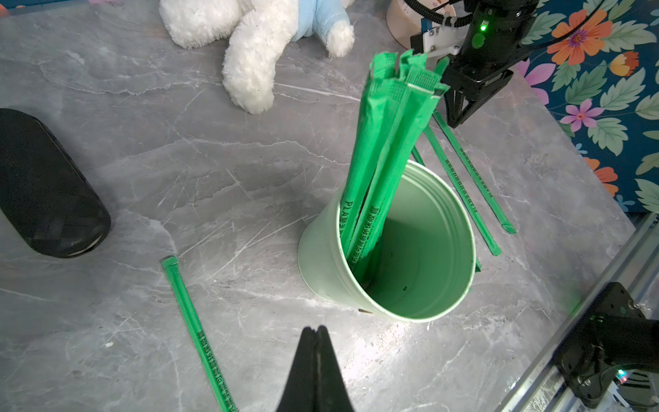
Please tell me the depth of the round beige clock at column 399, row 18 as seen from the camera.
Approx. 416 mm.
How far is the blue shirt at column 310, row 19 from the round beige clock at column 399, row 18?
Approx. 206 mm.
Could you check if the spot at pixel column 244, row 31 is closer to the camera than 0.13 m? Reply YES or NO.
NO.
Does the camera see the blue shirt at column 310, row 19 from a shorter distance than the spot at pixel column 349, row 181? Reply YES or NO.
NO.
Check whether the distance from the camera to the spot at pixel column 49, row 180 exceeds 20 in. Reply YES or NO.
NO.
